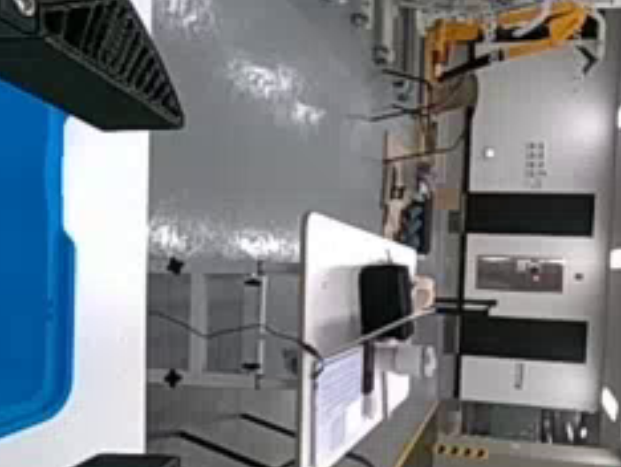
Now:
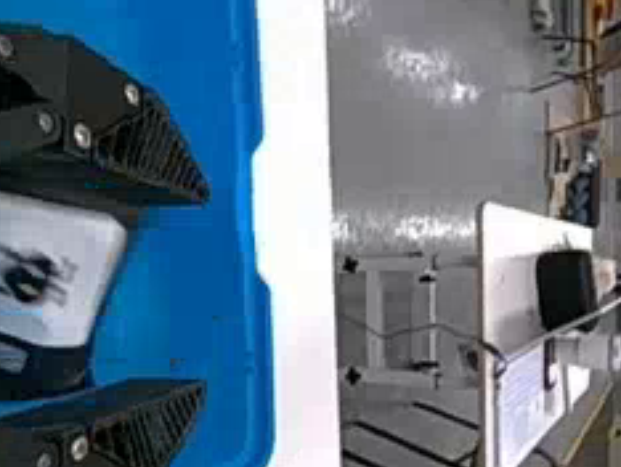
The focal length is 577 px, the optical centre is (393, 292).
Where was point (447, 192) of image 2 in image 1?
[283, 207]
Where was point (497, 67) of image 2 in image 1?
[338, 93]
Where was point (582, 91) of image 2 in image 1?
[418, 126]
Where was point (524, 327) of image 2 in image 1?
[344, 333]
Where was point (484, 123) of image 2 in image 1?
[323, 144]
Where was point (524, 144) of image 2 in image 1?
[361, 169]
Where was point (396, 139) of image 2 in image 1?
[234, 149]
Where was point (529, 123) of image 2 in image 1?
[367, 150]
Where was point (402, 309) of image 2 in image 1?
[227, 313]
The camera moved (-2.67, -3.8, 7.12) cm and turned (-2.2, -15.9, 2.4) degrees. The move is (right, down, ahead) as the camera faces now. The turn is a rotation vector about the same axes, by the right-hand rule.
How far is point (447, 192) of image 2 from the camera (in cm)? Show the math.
Match in image 1: (283, 207)
Lens distortion: small
With the camera's turn undone = (283, 207) rotated by (2.2, 15.9, -2.4) degrees = (440, 187)
Disparity in x = 440 − 447 = -7 px, too small to triangulate
Depth ≈ 280.3 cm
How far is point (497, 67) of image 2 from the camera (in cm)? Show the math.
Match in image 1: (338, 93)
Lens distortion: small
With the camera's turn undone = (338, 93) rotated by (2.2, 15.9, -2.4) degrees = (491, 65)
Disparity in x = 491 − 497 = -6 px, too small to triangulate
Depth ≈ 339.0 cm
